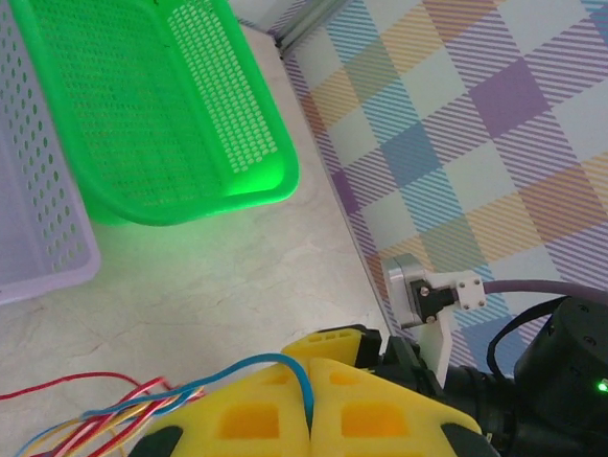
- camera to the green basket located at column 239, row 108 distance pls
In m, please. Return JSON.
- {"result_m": 0.518}
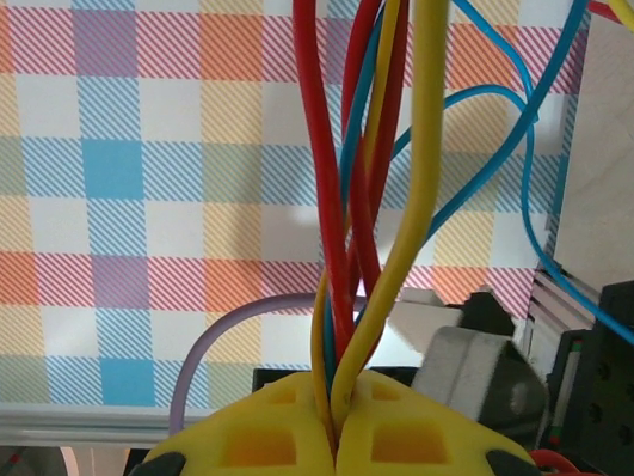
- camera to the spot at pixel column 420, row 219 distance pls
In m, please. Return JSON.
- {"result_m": 0.062}
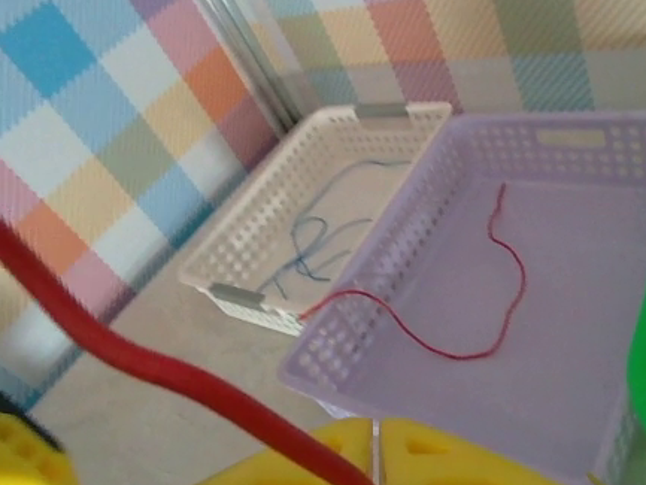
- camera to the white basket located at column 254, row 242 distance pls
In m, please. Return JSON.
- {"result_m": 0.706}
